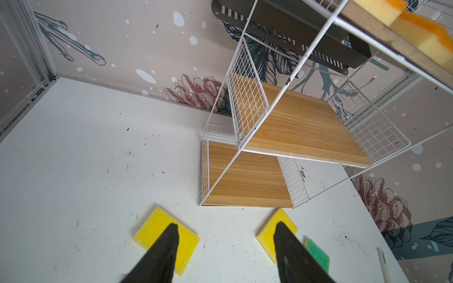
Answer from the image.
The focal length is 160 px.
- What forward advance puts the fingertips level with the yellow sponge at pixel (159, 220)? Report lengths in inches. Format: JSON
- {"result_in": 6.5}
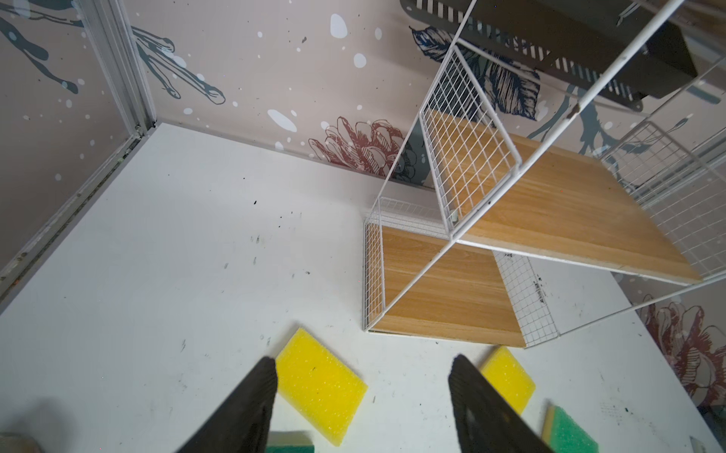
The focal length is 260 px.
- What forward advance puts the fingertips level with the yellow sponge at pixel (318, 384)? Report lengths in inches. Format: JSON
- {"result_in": 5.3}
